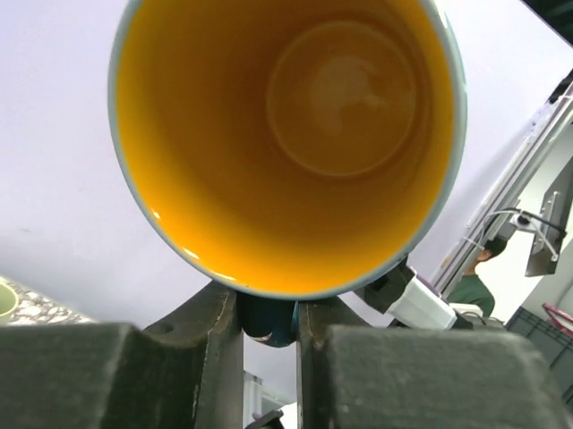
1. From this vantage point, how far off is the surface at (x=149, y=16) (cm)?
9.1 cm
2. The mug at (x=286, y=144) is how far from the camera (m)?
0.177 m
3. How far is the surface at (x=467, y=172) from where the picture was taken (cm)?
70.6 cm
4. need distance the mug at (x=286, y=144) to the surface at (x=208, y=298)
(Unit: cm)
10.3 cm
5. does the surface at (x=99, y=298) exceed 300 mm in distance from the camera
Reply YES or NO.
YES
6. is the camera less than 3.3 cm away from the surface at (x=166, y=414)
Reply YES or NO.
NO
